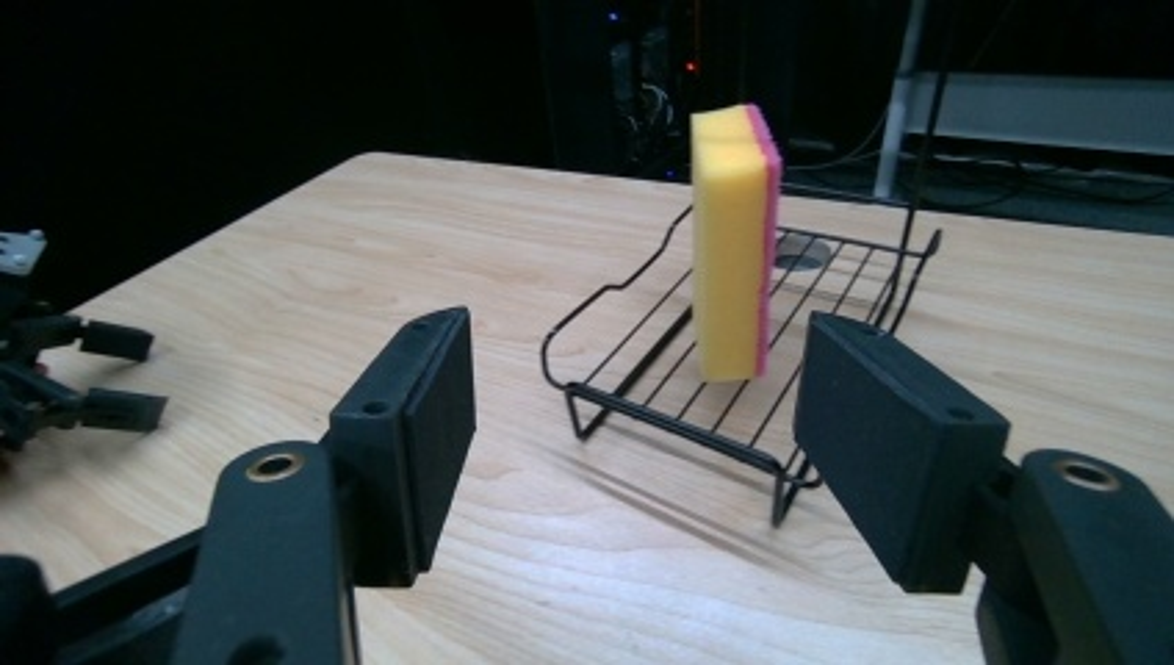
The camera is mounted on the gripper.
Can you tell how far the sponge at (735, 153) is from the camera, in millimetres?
235 mm
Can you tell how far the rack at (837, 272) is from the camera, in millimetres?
403 mm
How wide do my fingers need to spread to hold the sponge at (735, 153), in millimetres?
32 mm
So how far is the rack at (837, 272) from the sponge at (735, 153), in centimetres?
20.4 cm
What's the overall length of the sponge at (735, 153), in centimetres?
12.3 cm
